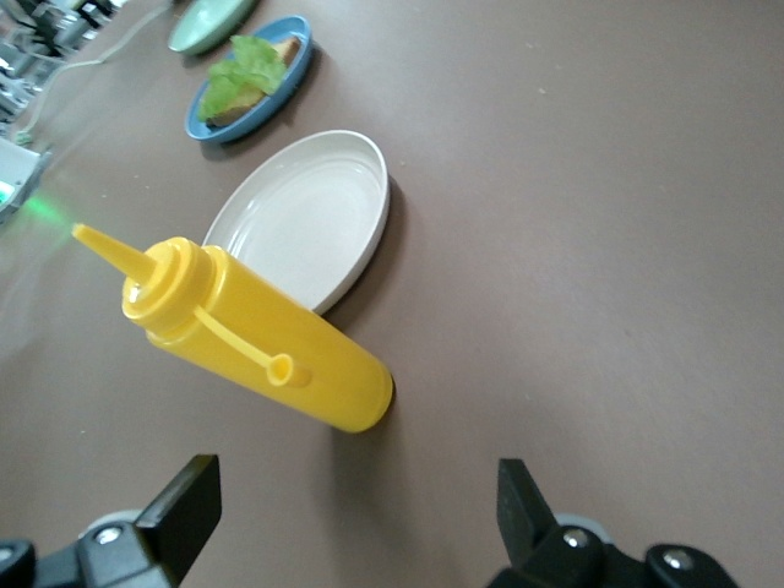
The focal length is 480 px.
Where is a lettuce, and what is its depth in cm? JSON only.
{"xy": [240, 80], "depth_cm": 54.5}
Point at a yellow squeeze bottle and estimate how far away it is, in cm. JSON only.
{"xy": [202, 306], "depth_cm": 17.7}
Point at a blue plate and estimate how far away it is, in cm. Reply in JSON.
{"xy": [287, 27], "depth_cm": 59.9}
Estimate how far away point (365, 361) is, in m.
0.26
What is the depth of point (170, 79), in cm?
81.4
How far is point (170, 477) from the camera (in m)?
0.35
